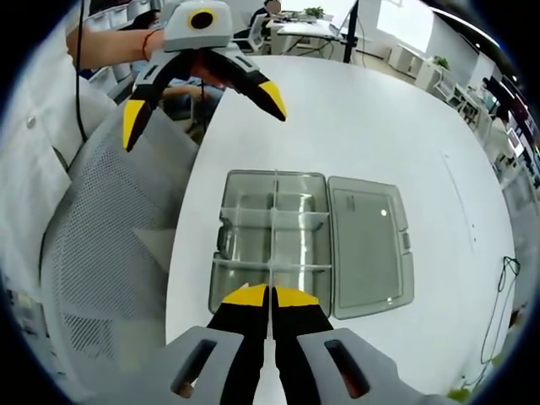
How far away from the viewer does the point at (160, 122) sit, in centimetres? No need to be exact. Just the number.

22

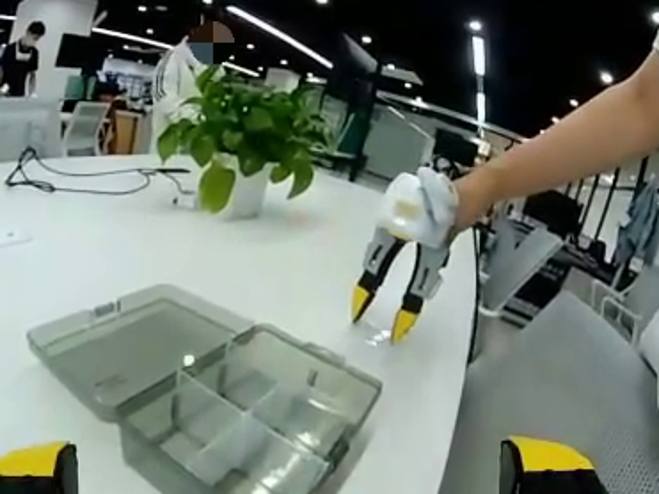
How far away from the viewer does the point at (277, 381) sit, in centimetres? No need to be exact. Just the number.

30

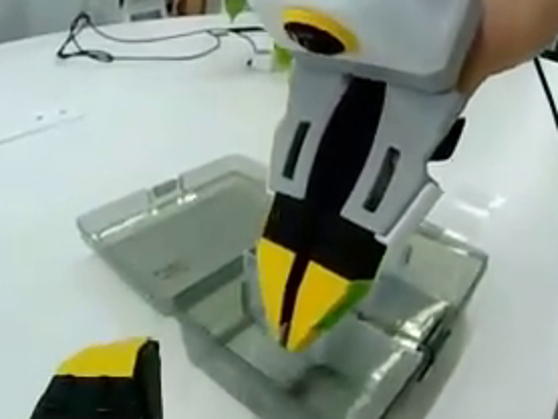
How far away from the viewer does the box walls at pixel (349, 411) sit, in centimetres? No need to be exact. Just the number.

20

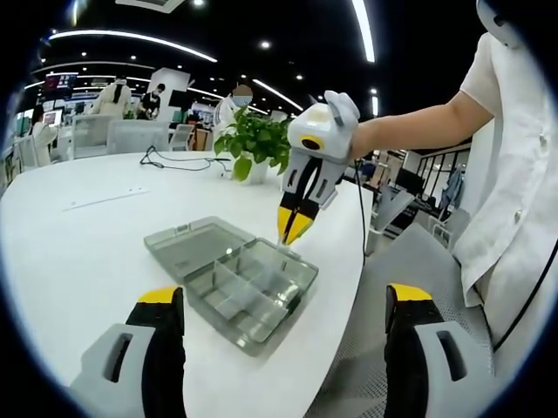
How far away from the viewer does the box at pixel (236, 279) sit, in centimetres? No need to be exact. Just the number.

20

